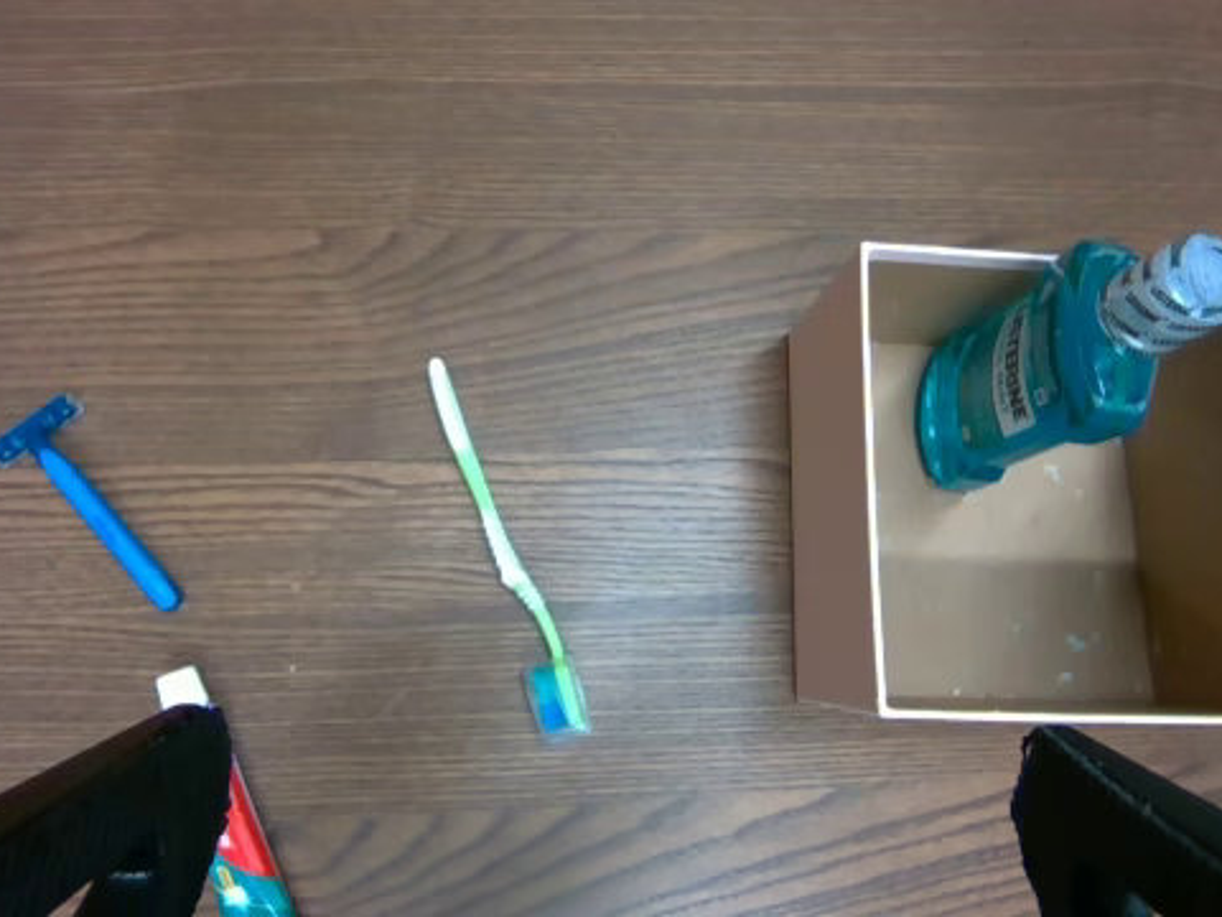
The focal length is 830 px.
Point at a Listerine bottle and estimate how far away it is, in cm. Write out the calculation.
Position in the image: (1037, 380)
Edges: (1031, 293), (1132, 431)
Apparent span = sqrt((1132 - 1031)^2 + (431 - 293)^2) = 171 px
Real span: about 6.3 cm
Depth = focal length * real span / apparent span = 830 * 6.3 / 171 = 30.6 cm
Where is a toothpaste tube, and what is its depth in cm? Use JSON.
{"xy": [245, 877], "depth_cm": 33.7}
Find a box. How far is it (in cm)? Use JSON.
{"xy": [1088, 594], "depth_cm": 41.5}
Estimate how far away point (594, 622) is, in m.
0.390
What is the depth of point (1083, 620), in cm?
41.1
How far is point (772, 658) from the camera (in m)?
0.394
